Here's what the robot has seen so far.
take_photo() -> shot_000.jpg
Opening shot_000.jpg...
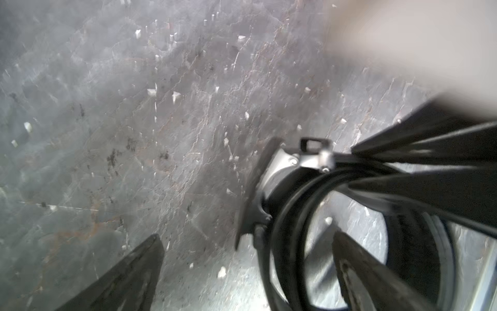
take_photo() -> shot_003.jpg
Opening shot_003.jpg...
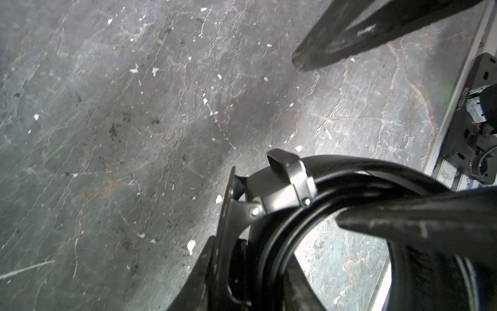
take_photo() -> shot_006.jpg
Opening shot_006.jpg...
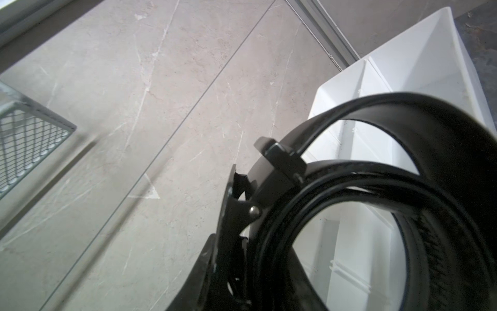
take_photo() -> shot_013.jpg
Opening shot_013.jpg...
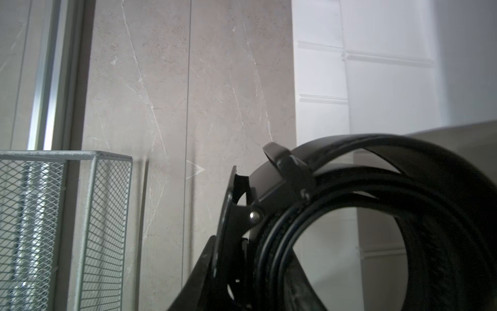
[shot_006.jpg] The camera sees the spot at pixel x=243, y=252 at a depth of 7.4 centimeters.
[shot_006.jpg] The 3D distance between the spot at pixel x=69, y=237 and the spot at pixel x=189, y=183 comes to 12.9 centimeters.
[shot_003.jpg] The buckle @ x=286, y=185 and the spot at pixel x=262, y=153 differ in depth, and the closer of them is the buckle @ x=286, y=185.
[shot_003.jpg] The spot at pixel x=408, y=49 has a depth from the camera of 27.4 centimeters.
